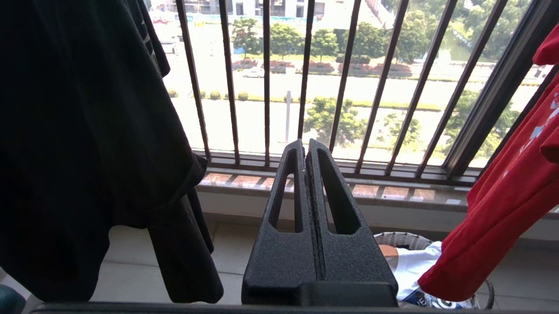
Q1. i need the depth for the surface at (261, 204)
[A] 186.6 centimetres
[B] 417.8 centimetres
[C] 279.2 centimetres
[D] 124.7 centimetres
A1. [D]

